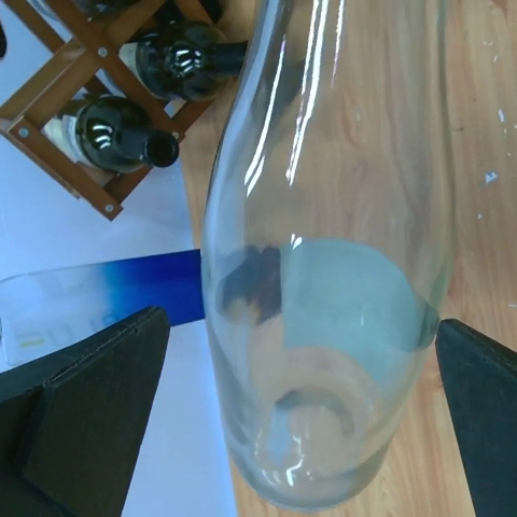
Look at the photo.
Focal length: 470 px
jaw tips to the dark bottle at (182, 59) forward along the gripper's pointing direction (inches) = 14
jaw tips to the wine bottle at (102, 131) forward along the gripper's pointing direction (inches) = 11
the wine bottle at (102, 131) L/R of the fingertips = left
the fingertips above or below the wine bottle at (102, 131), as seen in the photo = below
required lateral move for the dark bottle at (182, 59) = left
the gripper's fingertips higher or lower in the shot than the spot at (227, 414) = higher
